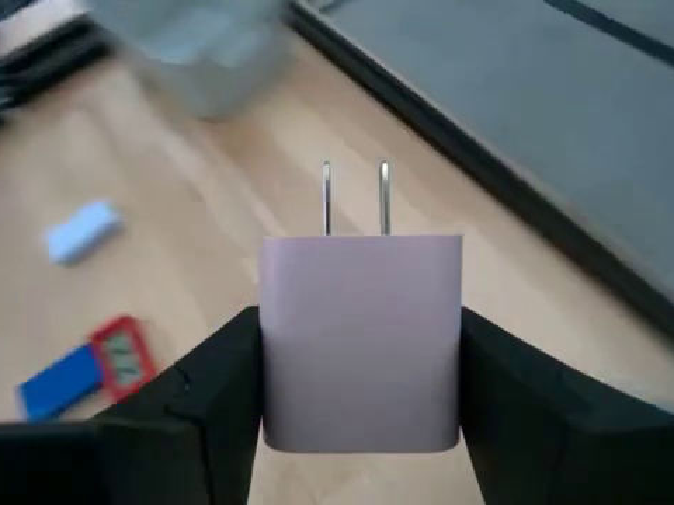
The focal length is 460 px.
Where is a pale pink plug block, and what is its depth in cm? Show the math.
Position in the image: (360, 337)
Opposite edges: (260, 307), (459, 307)
Size in pixels = 459 - 260 = 199 px
Physical size ≈ 3.9 cm
Distance = focal length * physical size / size in pixels = 460 * 3.9 / 199 = 9.0 cm
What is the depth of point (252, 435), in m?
0.08
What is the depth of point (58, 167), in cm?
46.7
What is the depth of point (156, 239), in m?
0.40
